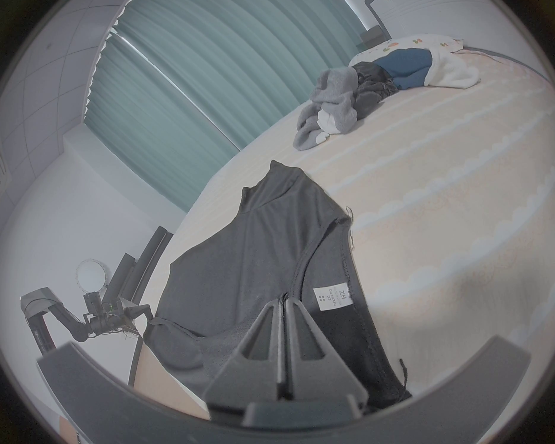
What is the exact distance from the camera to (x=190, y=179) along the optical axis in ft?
6.431

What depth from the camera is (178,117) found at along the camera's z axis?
1.315 m

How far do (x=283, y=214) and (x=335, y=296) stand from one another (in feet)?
0.497

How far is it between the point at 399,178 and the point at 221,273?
0.308 m

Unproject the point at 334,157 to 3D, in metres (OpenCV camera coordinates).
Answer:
(0.103, -0.116, 0.256)

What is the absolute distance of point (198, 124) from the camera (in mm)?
1393

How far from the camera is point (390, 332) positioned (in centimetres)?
7.9

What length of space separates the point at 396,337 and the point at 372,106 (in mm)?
414

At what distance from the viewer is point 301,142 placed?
376 mm

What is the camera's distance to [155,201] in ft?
6.634

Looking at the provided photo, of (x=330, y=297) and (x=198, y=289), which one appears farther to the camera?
(x=198, y=289)

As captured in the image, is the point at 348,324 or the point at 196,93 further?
the point at 196,93

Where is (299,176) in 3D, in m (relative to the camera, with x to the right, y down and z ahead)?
(0.039, -0.082, 0.268)

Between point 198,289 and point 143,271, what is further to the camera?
point 143,271

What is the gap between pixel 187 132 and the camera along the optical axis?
145.6 cm

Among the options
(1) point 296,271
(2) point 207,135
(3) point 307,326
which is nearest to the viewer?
(3) point 307,326

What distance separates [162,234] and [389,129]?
8.700 feet

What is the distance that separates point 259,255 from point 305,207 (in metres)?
0.096

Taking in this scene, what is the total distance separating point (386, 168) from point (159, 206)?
2764 mm

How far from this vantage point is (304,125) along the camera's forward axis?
1.218ft

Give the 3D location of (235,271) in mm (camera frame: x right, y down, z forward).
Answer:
(-69, 81, 239)

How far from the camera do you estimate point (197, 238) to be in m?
0.513

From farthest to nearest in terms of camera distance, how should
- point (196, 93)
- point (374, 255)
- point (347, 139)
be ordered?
point (196, 93) → point (347, 139) → point (374, 255)
